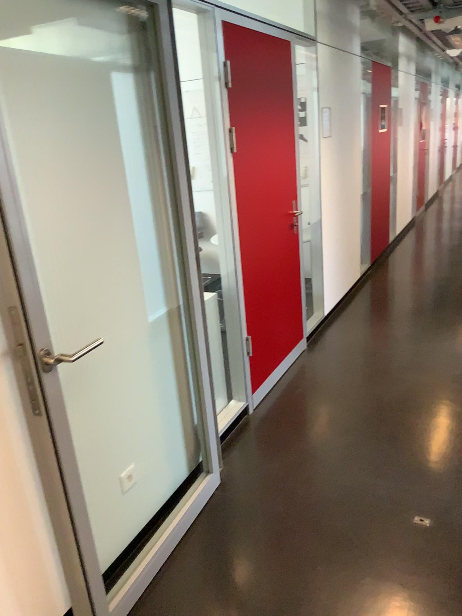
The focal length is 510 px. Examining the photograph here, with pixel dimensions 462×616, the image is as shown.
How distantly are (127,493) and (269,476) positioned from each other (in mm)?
734

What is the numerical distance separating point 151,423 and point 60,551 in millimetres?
656

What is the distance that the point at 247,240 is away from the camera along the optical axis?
2.94 meters

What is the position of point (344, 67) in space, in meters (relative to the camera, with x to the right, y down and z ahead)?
(0.99, -2.02, 4.43)

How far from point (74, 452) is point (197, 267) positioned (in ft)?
2.98

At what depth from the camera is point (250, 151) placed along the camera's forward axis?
2.90 m

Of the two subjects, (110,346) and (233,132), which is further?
(233,132)

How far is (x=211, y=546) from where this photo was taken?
208cm

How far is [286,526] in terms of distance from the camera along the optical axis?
2.13 m

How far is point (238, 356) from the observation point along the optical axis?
295 cm

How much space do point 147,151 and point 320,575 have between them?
1.72 m

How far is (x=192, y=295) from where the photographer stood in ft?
7.19

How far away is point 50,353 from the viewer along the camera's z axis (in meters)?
1.47

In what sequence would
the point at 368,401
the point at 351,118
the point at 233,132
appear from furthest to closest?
1. the point at 351,118
2. the point at 368,401
3. the point at 233,132

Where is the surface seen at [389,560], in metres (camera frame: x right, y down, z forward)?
(0.60, 0.98, 1.93)

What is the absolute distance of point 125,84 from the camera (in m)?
1.83

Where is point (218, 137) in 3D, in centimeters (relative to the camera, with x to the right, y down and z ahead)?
(-5, -82, 255)

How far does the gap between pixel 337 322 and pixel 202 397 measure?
2290 millimetres

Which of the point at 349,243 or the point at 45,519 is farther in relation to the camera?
the point at 349,243

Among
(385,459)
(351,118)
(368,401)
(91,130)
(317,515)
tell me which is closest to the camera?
(91,130)

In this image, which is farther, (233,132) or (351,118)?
(351,118)

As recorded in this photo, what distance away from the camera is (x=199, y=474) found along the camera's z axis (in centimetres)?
239

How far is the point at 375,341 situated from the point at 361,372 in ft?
1.79
